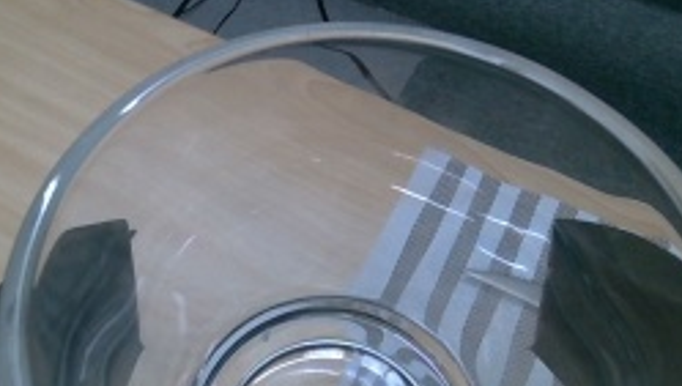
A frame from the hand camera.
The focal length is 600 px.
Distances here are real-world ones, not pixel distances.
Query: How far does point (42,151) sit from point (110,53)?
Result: The distance is about 3.4 inches.
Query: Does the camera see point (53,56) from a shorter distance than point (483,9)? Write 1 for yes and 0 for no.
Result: 1
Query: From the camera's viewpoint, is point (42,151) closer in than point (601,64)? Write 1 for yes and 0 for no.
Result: 1
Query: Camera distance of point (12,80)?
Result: About 14.4 inches.
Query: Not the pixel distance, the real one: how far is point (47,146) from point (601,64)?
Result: Close to 50.4 inches.
